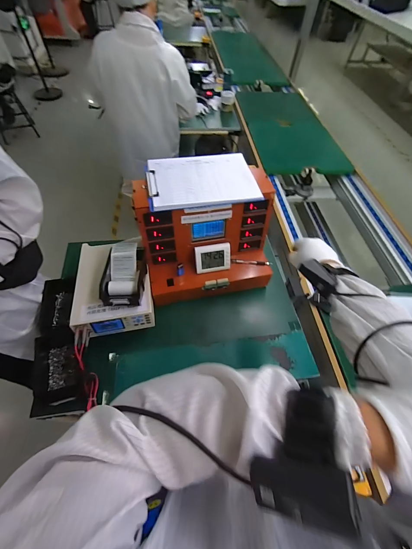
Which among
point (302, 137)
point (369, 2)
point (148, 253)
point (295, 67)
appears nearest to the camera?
point (148, 253)

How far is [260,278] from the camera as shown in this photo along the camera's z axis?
86.1 centimetres

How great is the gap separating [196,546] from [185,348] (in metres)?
0.64

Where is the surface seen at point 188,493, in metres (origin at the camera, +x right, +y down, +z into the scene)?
(-0.018, 0.229, 0.255)

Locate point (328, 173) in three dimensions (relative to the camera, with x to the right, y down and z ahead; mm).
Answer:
(674, -558, 1344)

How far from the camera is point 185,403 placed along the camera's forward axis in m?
0.23

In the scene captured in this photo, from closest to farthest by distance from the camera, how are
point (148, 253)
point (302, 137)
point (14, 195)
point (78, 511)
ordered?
point (78, 511) < point (14, 195) < point (148, 253) < point (302, 137)

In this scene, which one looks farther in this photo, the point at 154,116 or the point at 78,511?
the point at 154,116

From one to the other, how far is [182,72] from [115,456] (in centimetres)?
145.1

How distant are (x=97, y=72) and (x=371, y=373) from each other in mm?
1519

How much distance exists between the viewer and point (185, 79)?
1178 millimetres

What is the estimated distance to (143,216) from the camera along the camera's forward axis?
0.67 meters

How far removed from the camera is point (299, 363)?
0.74 meters

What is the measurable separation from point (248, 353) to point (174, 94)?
48.85 inches

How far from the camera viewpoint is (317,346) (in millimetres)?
832

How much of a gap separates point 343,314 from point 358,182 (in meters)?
1.20

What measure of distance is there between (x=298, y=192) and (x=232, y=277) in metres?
0.79

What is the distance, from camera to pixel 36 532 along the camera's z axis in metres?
0.16

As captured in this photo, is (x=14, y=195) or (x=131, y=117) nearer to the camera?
(x=14, y=195)

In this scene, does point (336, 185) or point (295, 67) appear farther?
point (295, 67)

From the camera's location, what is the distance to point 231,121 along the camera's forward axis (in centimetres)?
171.3

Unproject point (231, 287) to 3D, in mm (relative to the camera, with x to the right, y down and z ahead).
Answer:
(93, 48, 895)

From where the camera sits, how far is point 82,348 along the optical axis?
24.77 inches
